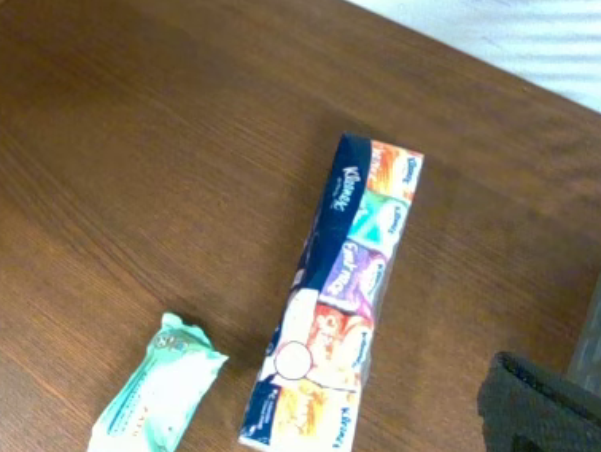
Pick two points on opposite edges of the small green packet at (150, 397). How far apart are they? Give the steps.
Real span: about 5.7 cm
Edges: (125, 385), (191, 419)
Span in pixels = sqrt((191 - 125)^2 + (419 - 385)^2) = 74 px
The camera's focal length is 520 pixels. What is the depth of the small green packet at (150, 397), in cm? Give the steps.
Depth = focal length * real span / span in pixels = 520 * 5.7 / 74 = 40.1 cm
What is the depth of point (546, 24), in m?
0.50
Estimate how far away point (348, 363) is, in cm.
36.2
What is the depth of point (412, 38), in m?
0.59
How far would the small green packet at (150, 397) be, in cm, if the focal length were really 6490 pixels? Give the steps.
Depth = focal length * real span / span in pixels = 6490 * 5.7 / 74 = 499.9 cm
